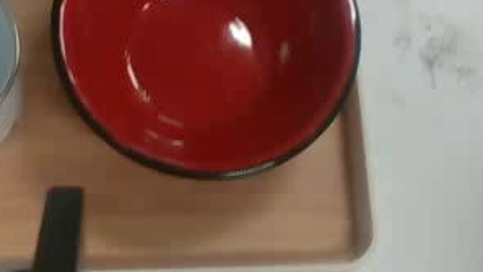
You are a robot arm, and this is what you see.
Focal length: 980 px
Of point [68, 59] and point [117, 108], point [117, 108] is lower.
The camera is 540 millimeters above the table.
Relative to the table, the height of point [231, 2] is 17 millimeters.
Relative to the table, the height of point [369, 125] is 0 millimeters.
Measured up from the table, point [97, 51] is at 34 millimeters.
